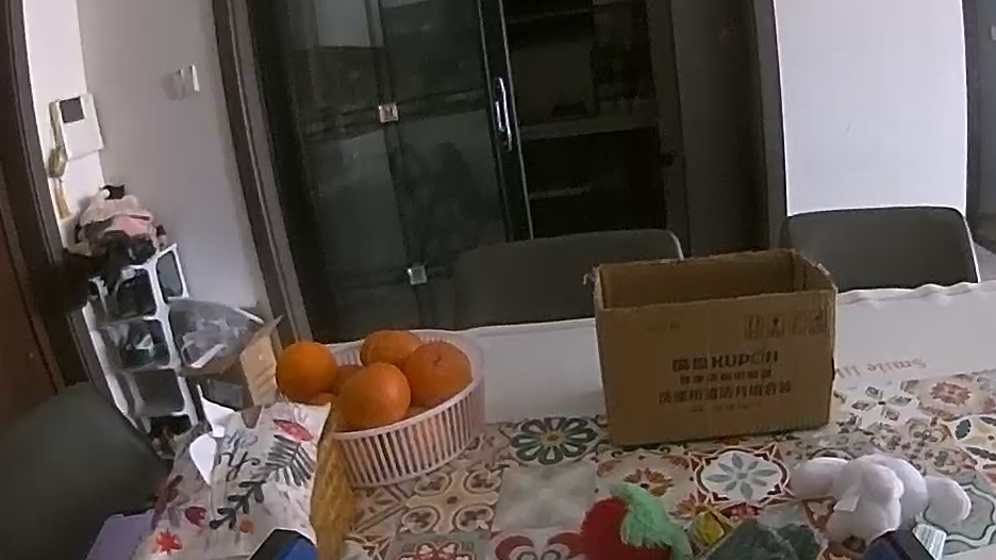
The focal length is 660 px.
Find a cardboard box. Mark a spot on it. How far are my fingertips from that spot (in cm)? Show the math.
Where the fingertips would meet: at (589, 519), depth ≈ 13.1 cm
Cardboard box: at (725, 343), depth ≈ 60.7 cm
Ahead = object depth − fingertip depth = 60.7 − 13.1 = 47.6 cm
Right of the fingertips ≈ 12.7 cm
Down from the fingertips ≈ -4.0 cm
Total distance = √(ahead² + right² + down²) = √(47.6² + 12.7² + (-4.0)²) = 49.4 cm
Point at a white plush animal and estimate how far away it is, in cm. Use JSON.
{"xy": [878, 492], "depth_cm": 45.7}
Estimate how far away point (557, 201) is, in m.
2.186
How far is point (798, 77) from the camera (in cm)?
158.5
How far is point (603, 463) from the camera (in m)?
0.642
